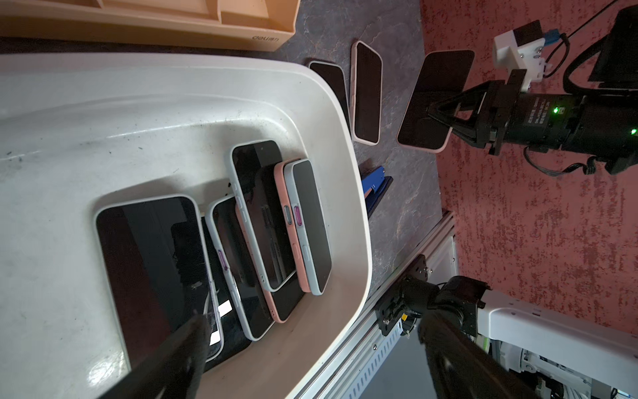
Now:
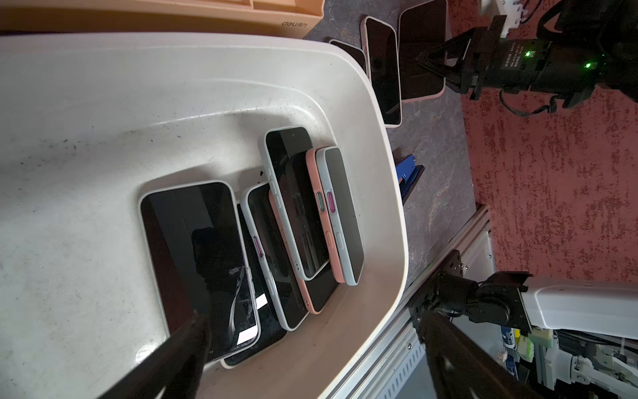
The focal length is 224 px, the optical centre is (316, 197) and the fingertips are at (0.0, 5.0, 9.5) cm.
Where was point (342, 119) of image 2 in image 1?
[312, 133]
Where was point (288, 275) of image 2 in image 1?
[255, 286]
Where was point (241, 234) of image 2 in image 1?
[204, 247]
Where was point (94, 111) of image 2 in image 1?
[43, 124]
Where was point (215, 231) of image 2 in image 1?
[177, 245]
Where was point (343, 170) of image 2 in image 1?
[313, 181]
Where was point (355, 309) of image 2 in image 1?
[320, 317]
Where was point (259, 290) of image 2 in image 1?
[223, 302]
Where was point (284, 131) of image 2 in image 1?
[253, 145]
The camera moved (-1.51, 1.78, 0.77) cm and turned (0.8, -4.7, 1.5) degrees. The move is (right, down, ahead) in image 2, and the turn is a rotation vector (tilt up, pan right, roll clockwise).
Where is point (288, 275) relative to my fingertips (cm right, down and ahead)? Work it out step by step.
In image 1: (255, 286)
Lens distortion: small
Corrected for the turn = (255, 286) rotated by (-0.8, 4.7, -1.5) degrees = (276, 289)
Disparity in y = 289 - 275 = 14 px
Pixels from centre = 289 - 197 = 92 px
Depth = (focal length * move down - pixels from centre * move ahead) / disparity = (224 * 1.78 - 92 * 0.77) / 14 = (398.72 - 70.84) / 14 = 327.88 / 14 = 23.4 cm
Right of the camera ~ -3.0 cm
Down from the camera ~ 7.6 cm
Offset = (right, down, depth) - fingertips = (-3.0, 7.6, 23.4) - (0.0, 5.0, 9.5) = (-3.0, 2.6, 13.9) cm
Between the fingers? no
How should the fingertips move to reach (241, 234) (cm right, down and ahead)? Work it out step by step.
In image 1: (204, 247)
Lens distortion: small
Corrected for the turn = (204, 247) rotated by (-0.8, 4.7, -1.5) degrees = (227, 251)
Disparity in y = 251 - 234 = 17 px
Pixels from centre = 251 - 197 = 54 px
Depth = (focal length * move down - pixels from centre * move ahead) / disparity = (224 * 1.78 - 54 * 0.77) / 17 = (398.72 - 41.58) / 17 = 357.14 / 17 = 21.0 cm
Right of the camera ~ -7.1 cm
Down from the camera ~ 3.2 cm
Offset = (right, down, depth) - fingertips = (-7.1, 3.2, 21.0) - (0.0, 5.0, 9.5) = (-7.1, -1.8, 11.5) cm
Between the fingers? no
